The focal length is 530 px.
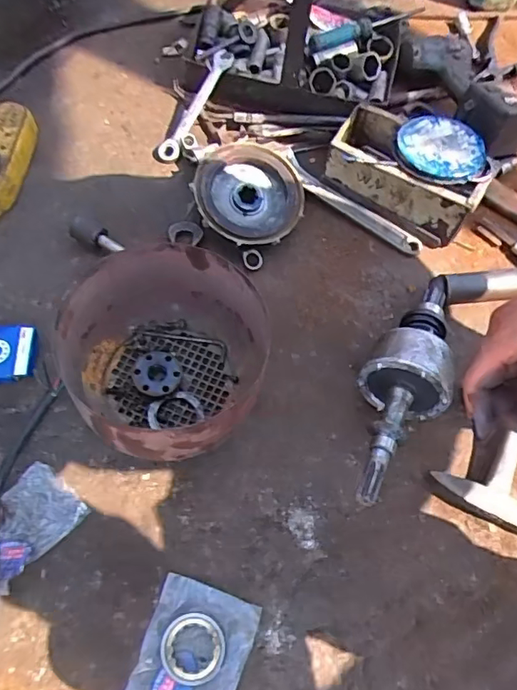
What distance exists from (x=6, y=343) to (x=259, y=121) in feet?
1.56

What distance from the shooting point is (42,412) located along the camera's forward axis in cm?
59.1

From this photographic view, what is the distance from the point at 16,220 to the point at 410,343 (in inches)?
20.67

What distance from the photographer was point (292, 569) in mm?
538

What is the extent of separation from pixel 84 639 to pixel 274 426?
0.28 metres

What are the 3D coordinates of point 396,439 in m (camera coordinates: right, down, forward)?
(0.139, 0.096, 0.536)

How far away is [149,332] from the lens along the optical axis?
2.125ft

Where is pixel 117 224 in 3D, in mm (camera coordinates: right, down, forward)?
(-188, -160, 710)

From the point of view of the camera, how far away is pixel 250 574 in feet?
1.75

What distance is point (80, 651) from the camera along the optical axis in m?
0.50

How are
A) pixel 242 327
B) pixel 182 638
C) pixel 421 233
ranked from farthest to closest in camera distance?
pixel 421 233 > pixel 242 327 > pixel 182 638

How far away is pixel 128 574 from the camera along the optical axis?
1.733 ft

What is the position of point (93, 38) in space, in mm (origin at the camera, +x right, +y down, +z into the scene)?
(-271, -503, 885)

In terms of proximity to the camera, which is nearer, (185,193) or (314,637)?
(314,637)

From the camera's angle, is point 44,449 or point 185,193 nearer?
point 44,449

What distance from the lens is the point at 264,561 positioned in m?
0.54

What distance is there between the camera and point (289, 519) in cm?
56.6

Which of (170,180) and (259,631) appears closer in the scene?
(259,631)

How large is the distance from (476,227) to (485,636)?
0.52m

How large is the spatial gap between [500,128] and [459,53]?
18.9cm

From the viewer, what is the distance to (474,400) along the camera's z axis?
0.39m

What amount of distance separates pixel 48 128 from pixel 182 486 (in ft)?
1.82

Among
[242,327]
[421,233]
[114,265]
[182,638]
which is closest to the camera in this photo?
[182,638]
